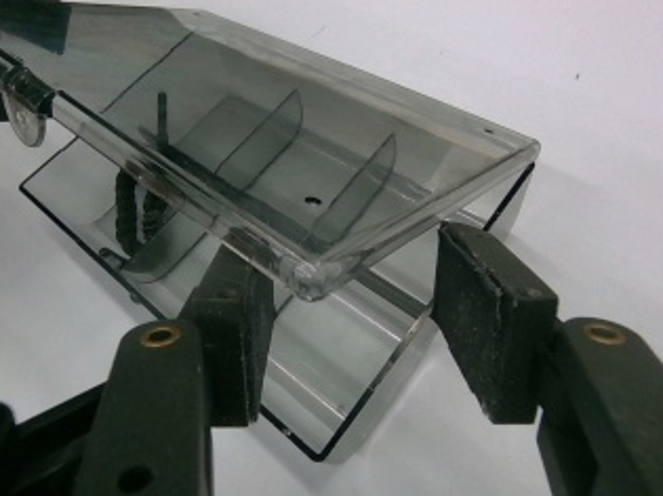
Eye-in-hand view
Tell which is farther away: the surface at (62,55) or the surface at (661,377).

The surface at (62,55) is further.

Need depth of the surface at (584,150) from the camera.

About 21 centimetres.

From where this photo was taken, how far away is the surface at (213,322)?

It's roughly 7 centimetres from the lens.

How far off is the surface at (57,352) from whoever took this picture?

About 21 centimetres from the camera.

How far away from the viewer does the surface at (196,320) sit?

About 7 centimetres.

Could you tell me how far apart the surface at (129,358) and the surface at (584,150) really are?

They're about 21 centimetres apart.

